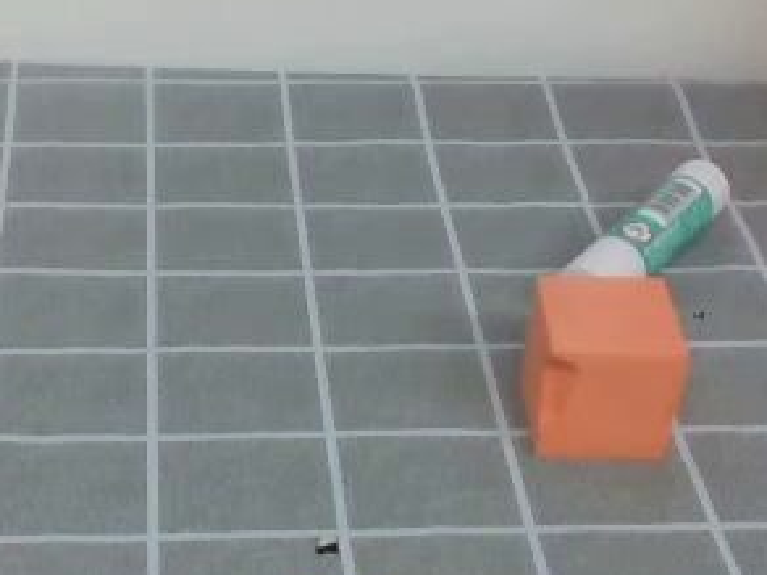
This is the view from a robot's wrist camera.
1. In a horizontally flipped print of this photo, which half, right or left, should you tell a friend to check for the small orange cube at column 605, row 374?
left
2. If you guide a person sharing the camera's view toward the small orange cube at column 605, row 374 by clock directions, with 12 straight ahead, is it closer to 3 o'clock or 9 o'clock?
3 o'clock
